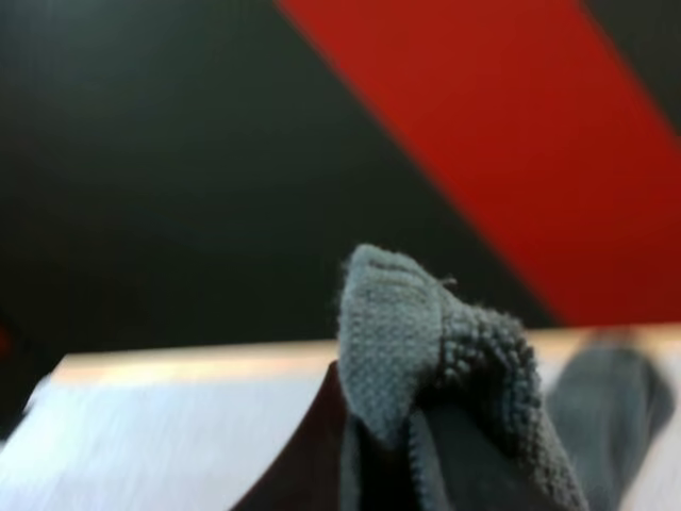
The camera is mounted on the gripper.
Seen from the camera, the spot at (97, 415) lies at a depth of 76.5 centimetres.
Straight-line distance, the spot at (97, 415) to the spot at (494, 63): 58.8 centimetres.
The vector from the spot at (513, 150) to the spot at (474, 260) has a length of 17.5 centimetres.
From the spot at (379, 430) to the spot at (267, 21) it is 64.6 centimetres.
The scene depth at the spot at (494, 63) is 63.1 centimetres.
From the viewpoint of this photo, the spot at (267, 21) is 67.5 centimetres away.
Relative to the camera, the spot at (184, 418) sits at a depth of 70.7 centimetres.
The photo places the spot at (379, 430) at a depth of 9.7 centimetres.
